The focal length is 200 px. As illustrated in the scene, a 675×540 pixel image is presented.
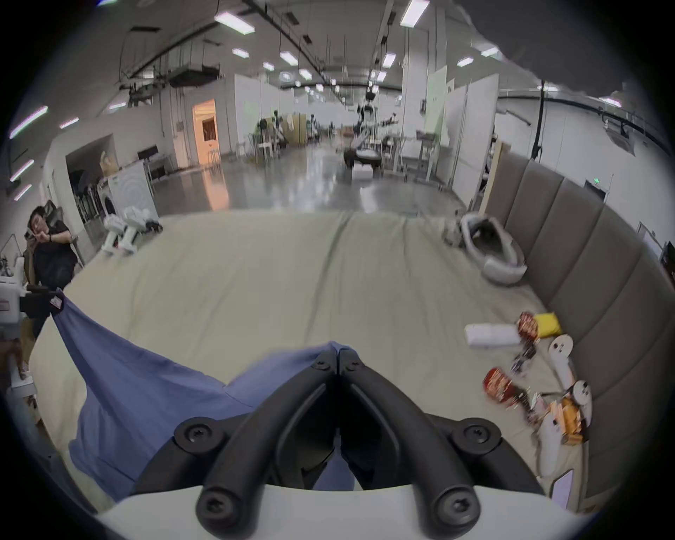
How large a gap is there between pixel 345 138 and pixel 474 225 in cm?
625.6

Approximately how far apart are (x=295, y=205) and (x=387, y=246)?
1.803 metres

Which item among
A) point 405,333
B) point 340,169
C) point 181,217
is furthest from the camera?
point 340,169

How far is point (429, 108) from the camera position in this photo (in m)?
2.671

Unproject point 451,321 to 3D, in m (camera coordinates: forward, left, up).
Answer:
(0.369, -0.238, -0.106)

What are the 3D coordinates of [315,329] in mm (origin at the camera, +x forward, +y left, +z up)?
(360, 40, -110)

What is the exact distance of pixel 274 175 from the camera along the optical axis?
3322 millimetres

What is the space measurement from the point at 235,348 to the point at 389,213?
69.3 centimetres

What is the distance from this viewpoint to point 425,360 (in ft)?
1.012

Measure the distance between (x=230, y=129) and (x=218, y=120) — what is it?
2.106 feet

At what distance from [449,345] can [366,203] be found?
6.778 feet

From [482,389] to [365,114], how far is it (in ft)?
12.916

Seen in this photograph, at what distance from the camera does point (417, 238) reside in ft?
2.007

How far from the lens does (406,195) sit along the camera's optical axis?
97.31 inches

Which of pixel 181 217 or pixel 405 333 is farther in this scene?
pixel 181 217

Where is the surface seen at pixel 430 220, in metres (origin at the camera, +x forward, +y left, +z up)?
(0.719, -0.367, 0.198)

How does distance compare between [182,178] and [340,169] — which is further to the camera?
[182,178]

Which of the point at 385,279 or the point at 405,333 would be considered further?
the point at 385,279

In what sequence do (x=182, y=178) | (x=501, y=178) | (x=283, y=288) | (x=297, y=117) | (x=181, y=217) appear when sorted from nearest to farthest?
1. (x=283, y=288)
2. (x=501, y=178)
3. (x=181, y=217)
4. (x=182, y=178)
5. (x=297, y=117)

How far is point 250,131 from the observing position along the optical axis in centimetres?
514.3

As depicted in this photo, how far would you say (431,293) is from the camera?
1.414 ft

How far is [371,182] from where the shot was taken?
9.387ft

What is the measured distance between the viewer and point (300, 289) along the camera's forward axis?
1.429 ft
